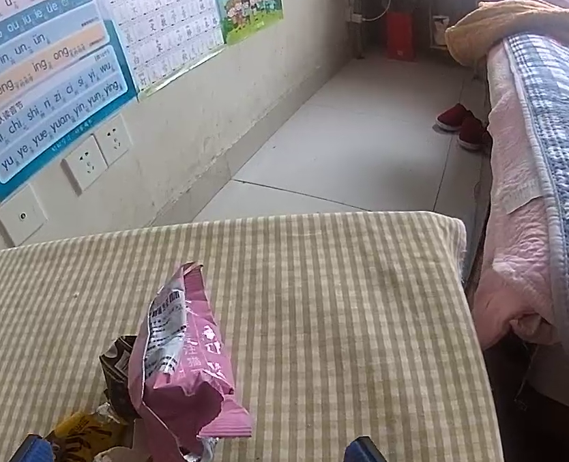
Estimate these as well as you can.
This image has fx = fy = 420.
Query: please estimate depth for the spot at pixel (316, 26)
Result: That's 168 cm.
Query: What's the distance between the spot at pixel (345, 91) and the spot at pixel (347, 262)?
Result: Estimated: 157 cm.
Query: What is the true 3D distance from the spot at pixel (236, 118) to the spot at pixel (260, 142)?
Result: Best guess: 17 cm.
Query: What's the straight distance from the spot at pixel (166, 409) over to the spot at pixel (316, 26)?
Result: Straight line: 181 cm.
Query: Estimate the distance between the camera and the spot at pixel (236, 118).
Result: 126 cm or so.
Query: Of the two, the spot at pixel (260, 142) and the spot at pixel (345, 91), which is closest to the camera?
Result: The spot at pixel (260, 142), it seems.
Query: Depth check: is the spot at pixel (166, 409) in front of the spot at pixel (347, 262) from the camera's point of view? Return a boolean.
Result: True
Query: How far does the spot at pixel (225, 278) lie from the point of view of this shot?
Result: Estimated at 34 cm.
